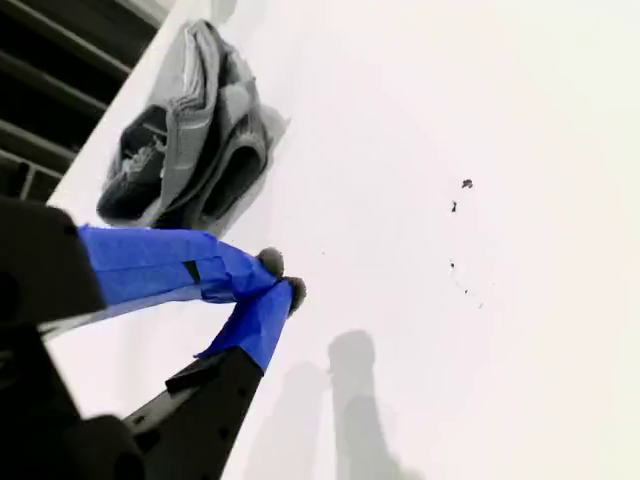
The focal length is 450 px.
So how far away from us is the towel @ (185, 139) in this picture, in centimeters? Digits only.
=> 21.2
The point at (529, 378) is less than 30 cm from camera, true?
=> yes
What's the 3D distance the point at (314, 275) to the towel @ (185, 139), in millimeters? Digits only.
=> 91
